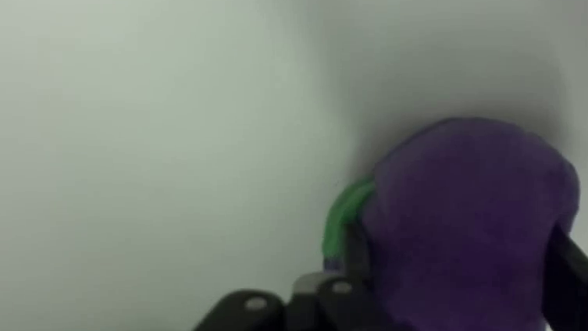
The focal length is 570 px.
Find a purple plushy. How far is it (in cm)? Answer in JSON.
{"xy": [474, 229], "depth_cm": 15.5}
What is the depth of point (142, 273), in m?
0.213
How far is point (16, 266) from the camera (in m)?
0.210
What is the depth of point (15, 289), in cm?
21.5
